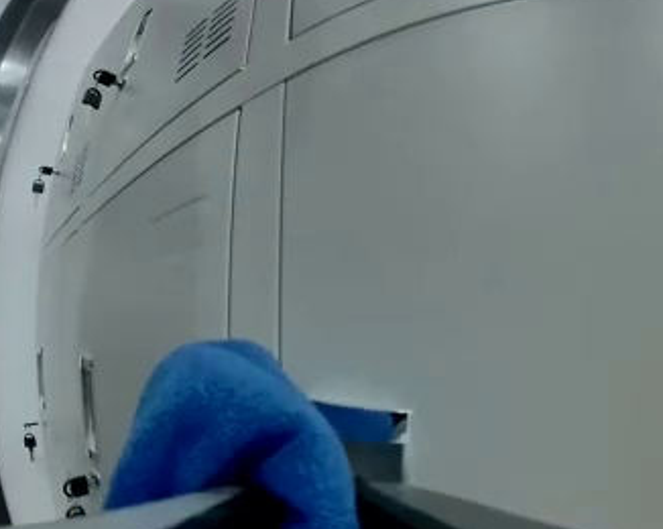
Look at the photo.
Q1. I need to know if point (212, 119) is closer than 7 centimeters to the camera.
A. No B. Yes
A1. A.

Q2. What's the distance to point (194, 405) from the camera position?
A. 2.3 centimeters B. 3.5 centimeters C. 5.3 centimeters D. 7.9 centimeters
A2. D.

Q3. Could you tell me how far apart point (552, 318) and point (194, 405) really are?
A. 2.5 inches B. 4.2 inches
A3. B.

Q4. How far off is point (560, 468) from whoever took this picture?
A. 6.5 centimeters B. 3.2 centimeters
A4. A.

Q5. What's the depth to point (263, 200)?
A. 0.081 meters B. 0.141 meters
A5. B.

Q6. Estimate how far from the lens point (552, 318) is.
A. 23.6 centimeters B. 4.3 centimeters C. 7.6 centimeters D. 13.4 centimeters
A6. C.

